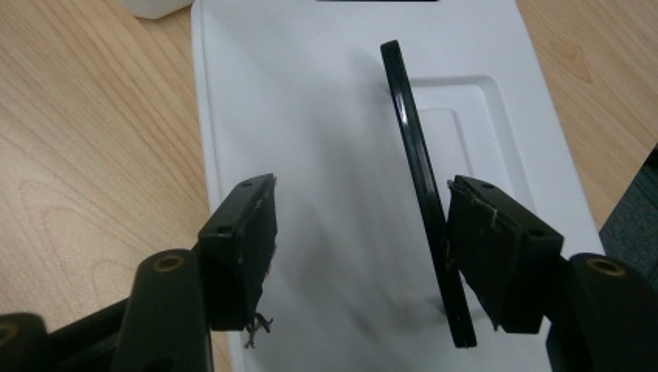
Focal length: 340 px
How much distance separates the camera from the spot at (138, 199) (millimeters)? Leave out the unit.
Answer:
145
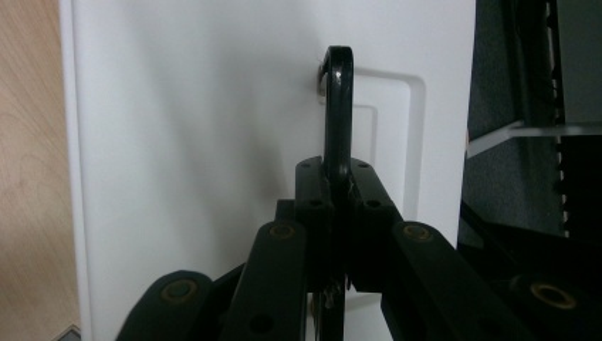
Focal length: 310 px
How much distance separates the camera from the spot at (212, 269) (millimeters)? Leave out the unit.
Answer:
176
